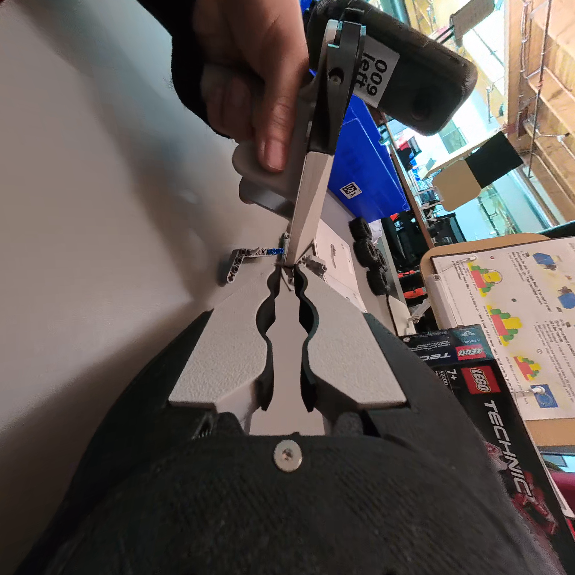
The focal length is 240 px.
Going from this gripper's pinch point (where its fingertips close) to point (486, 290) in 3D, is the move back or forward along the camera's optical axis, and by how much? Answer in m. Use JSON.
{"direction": "forward", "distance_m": 0.281}

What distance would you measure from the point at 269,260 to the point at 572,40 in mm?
6479

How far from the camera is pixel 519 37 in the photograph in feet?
13.69

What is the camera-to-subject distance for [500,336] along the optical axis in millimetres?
399

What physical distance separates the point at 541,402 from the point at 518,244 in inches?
10.81

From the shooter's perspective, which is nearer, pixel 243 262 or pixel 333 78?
pixel 333 78

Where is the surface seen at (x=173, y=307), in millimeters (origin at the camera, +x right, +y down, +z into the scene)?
(-70, 12, 149)

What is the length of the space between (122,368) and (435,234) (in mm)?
2051

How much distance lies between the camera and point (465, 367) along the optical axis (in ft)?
0.99

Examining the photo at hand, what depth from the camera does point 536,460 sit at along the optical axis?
24.9cm

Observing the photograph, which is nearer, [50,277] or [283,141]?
[50,277]

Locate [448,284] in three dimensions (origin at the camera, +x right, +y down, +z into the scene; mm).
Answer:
(299, -5, 448)

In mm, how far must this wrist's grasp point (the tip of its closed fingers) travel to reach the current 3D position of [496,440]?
321

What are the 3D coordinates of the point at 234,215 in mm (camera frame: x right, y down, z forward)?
(-49, -66, 223)

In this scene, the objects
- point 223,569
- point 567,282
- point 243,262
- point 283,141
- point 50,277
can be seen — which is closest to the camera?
point 223,569

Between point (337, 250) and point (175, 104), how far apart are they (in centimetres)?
27.2

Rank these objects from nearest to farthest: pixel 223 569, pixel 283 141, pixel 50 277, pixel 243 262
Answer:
1. pixel 223 569
2. pixel 50 277
3. pixel 283 141
4. pixel 243 262

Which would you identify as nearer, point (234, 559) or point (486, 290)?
point (234, 559)

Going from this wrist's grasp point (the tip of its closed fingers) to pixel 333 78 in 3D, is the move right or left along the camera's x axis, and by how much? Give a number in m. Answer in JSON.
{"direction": "right", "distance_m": 0.024}

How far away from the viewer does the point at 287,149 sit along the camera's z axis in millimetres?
140

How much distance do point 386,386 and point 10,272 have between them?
0.491ft

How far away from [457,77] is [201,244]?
203 mm

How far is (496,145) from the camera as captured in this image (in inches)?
61.39

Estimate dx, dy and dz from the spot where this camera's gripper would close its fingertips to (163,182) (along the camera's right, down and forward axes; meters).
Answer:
(-0.089, -0.062, 0.022)

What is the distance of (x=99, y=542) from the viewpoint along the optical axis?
0.128 ft

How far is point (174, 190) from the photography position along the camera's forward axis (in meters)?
0.18

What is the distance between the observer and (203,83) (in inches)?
6.27
